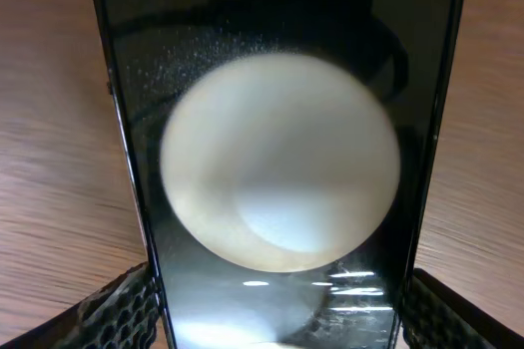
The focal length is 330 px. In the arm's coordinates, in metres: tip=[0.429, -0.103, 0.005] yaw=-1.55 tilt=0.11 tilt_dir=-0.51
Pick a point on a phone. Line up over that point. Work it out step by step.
Phone: pixel (174, 33)
Going straight down, the gripper lands at: (283, 285)
Error right in the image ≈ -0.023 m
Error up in the image ≈ 0.068 m
Image right, in the arm's axes = (cos(yaw), sin(yaw)) = (cos(-1.55), sin(-1.55)) = (0.021, -1.000)
Image up, in the arm's axes = (-sin(yaw), cos(yaw)) = (1.000, 0.021)
Move = error right × image right + error up × image up = -0.023 × (0.021, -1.000) + 0.068 × (1.000, 0.021) = (0.068, 0.024) m
New position = tip + move = (0.429, -0.103) + (0.068, 0.024) = (0.497, -0.079) m
Distance to move = √(0.068² + 0.024²) = 0.072 m
Lined up before the move (within 0.02 m)? 0.072 ≥ 0.02, so no
